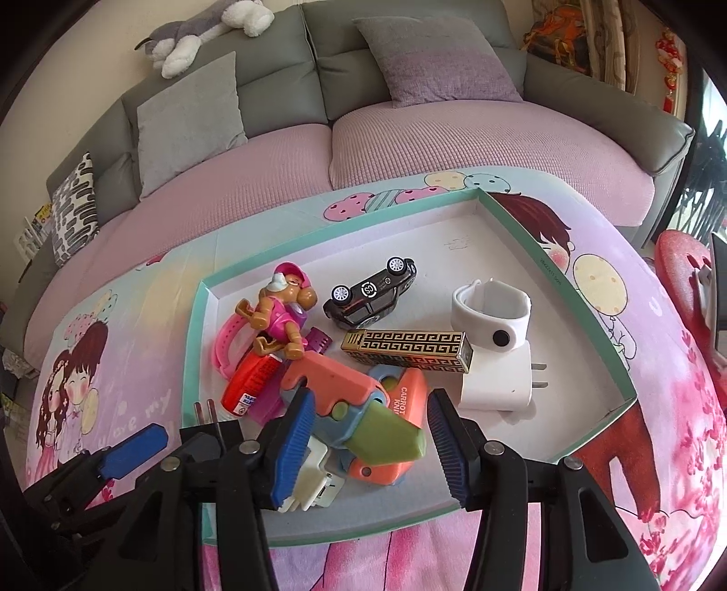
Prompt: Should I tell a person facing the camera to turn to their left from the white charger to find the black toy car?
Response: no

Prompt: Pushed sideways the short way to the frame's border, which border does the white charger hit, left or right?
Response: right

